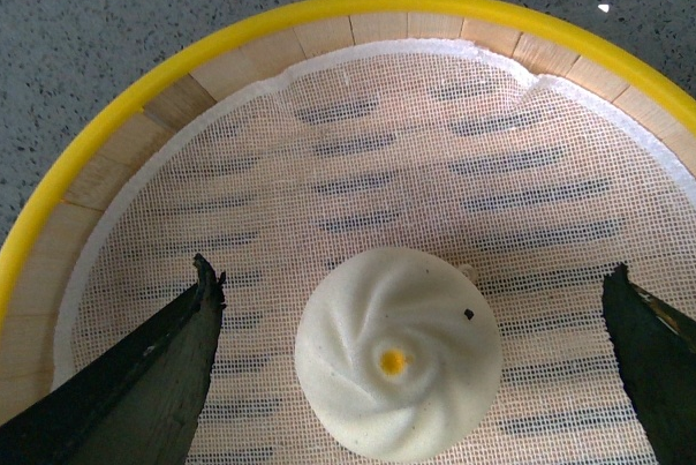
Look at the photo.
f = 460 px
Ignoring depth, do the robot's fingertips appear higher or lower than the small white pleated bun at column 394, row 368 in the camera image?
higher

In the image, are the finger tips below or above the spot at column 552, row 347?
above

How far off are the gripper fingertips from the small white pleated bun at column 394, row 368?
roughly 0.022 meters

